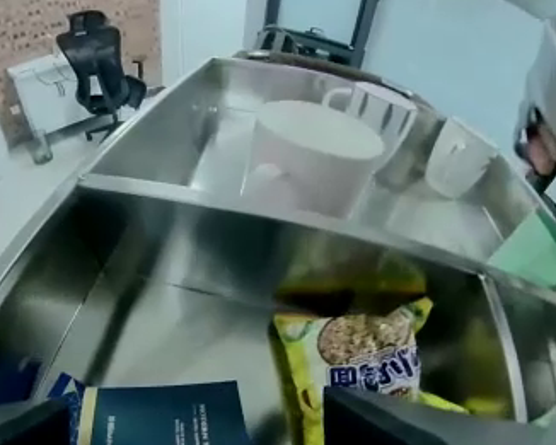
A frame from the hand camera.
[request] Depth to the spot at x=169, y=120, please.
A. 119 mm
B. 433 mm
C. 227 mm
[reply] C
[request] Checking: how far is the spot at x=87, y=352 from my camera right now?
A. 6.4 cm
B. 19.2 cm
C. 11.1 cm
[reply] C
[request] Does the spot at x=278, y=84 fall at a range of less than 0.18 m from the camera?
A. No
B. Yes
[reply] A
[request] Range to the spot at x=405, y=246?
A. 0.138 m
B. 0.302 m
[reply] A
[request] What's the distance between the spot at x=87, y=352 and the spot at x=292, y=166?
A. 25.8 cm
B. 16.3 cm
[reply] B
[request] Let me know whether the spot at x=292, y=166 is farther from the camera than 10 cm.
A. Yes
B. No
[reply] A
